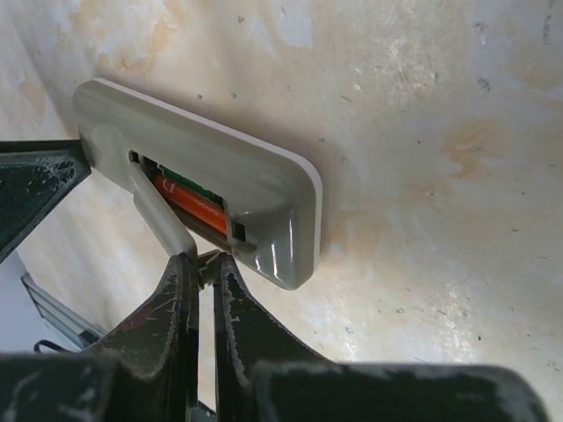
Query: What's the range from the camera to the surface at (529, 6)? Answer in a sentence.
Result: By my estimate, the surface at (529, 6) is 9.0 cm from the camera.
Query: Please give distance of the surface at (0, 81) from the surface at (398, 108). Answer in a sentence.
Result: As the crow flies, the surface at (0, 81) to the surface at (398, 108) is 29.7 cm.
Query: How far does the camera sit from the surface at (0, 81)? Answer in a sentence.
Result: The camera is separated from the surface at (0, 81) by 29.7 cm.
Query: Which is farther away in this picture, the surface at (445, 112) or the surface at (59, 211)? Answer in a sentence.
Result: Between the surface at (445, 112) and the surface at (59, 211), the greater distance from the camera belongs to the surface at (59, 211).
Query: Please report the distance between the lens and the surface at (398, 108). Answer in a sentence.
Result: By my estimate, the surface at (398, 108) is 11.8 cm from the camera.
